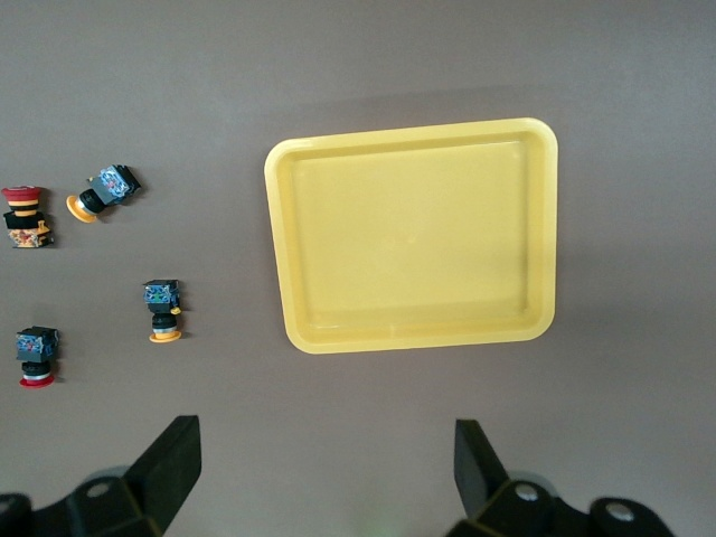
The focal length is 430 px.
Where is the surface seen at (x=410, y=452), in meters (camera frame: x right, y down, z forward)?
(0.070, 0.259, 0.612)

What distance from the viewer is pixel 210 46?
0.50m

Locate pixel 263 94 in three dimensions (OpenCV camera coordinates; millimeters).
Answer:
(-114, -207, 507)

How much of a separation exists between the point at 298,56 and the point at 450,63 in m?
0.17

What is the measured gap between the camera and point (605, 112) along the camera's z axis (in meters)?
0.49

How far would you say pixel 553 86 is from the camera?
0.49 metres

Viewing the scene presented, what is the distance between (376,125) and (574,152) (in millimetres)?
235

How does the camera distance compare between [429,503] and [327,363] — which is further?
[429,503]

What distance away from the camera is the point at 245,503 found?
648mm

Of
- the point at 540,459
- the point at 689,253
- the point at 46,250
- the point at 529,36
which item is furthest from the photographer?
the point at 540,459

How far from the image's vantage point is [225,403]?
607mm

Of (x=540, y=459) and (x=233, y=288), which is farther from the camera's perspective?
(x=540, y=459)

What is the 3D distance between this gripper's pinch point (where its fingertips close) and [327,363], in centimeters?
42.8

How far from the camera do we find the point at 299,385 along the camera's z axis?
1.952 ft

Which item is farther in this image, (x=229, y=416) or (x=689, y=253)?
(x=229, y=416)

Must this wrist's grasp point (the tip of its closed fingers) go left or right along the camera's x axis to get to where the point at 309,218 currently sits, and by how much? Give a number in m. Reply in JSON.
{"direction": "left", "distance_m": 0.053}

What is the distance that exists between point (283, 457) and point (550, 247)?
464 mm

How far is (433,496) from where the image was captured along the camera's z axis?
62.9 centimetres

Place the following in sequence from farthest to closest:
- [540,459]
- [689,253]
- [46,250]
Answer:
[540,459], [46,250], [689,253]

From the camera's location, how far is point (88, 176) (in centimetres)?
53.8

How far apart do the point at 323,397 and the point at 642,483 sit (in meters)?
0.47

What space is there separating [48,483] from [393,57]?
0.78 meters

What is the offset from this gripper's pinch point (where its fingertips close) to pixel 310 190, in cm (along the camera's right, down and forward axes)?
(-5.1, -15.7, 36.6)

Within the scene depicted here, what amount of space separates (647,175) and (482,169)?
0.637ft

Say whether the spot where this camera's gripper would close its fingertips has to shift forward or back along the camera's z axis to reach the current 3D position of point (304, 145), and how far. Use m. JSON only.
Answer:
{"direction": "forward", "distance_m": 0.326}

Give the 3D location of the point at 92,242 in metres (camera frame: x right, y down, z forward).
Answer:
(-0.349, -0.036, 0.558)

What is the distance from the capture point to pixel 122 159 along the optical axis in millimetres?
531
